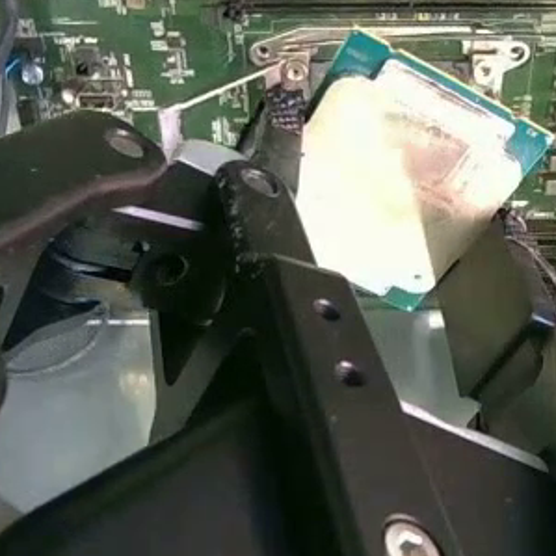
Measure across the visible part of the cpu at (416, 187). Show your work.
True size ≈ 4.2 cm
Edges: (304, 125), (484, 225)
Apparent size = √((484 − 304)² + (225 − 125)²) = 206 px
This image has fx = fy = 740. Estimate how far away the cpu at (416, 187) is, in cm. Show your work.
Depth = focal length × true size / apparent size = 740 × 4.2 / 206 = 15.1 cm
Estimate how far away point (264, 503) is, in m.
0.07
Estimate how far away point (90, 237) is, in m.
0.10
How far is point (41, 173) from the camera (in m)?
0.09
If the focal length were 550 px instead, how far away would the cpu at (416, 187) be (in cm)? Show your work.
Depth = focal length × true size / apparent size = 550 × 4.2 / 206 = 11.2 cm
